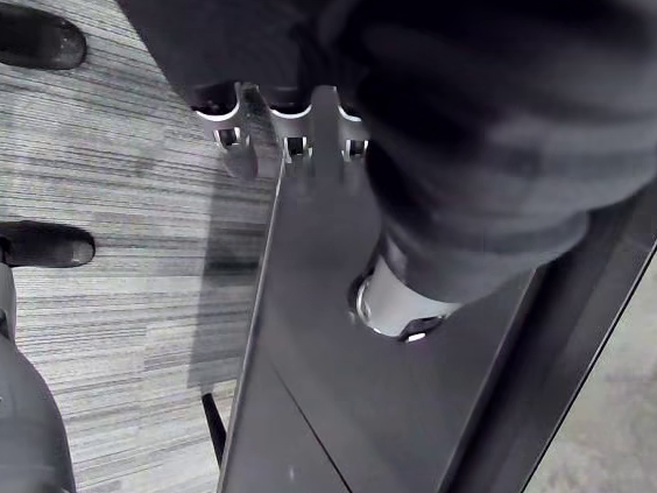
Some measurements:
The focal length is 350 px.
Find the depth of the spot at pixel (474,276). Round it.
3 inches
The spot at pixel (571,258) is how far from the camera? Round it.
7 inches
With the spot at pixel (577,340) as zero, what's the depth of the spot at pixel (513,448)? Round it.
1 inch
Please tell me the depth of the spot at pixel (569,420) as seen from the camera. Round it.
7 inches
Quick one: depth of the spot at pixel (585,414)? Round it.
7 inches
Is the spot at pixel (617,439) at less than 9 inches from the camera? (yes/no)
Yes
